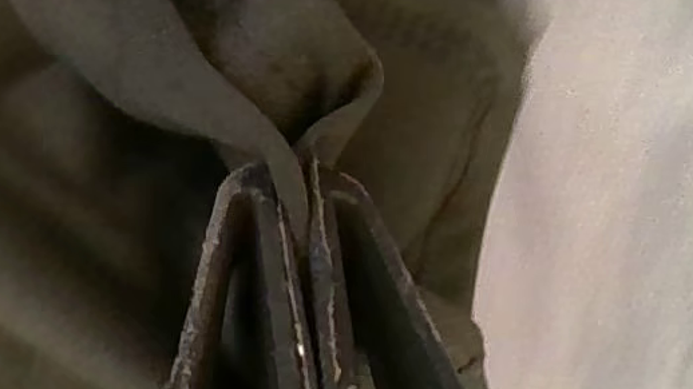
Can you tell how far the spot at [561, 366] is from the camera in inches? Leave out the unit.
12
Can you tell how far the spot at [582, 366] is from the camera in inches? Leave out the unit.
12
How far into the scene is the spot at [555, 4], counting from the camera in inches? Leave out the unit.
11
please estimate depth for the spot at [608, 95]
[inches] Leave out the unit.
11
